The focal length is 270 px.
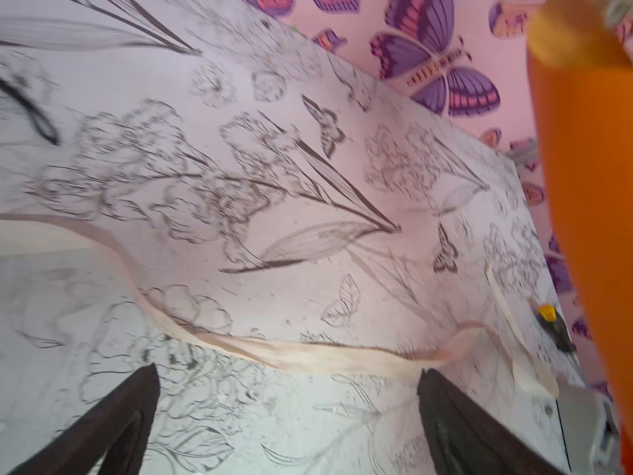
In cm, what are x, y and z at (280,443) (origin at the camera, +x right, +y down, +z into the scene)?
(-3.2, 16.5, 22.9)

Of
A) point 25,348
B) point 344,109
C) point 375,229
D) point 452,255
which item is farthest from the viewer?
point 452,255

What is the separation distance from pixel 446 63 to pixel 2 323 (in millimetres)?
690

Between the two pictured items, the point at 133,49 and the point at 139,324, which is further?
the point at 133,49

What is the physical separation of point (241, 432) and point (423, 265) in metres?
0.311

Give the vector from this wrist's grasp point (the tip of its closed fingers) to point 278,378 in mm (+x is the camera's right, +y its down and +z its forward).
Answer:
(-24, 72, 150)

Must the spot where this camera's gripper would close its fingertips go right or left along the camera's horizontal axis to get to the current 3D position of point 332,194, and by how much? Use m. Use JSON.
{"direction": "right", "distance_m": 0.030}

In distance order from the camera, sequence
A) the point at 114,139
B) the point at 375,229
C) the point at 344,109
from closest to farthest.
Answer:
the point at 114,139 → the point at 375,229 → the point at 344,109

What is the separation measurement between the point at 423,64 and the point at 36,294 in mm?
637

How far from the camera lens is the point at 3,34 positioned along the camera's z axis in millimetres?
194

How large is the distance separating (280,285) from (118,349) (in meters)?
0.143

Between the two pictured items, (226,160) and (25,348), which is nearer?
(25,348)

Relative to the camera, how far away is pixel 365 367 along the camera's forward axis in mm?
301

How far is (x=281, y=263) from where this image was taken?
0.919ft

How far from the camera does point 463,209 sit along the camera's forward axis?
1.731ft

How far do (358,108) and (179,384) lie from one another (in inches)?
16.85

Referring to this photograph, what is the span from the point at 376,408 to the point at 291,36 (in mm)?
488

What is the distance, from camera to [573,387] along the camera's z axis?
1.621ft

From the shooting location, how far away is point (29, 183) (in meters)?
0.178

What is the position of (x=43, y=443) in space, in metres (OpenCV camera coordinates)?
(-0.170, 0.121, 0.149)

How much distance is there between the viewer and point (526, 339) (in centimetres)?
50.6

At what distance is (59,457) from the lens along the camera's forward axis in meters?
0.054

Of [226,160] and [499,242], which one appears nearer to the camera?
[226,160]

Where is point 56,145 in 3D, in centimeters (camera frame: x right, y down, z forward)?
(-21.5, -7.1, 19.4)

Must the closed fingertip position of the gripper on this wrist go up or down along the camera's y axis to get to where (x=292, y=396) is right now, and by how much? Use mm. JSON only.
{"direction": "down", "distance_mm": 87}

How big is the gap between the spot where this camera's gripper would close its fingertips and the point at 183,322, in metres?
0.156

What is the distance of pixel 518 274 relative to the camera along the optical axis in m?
0.565
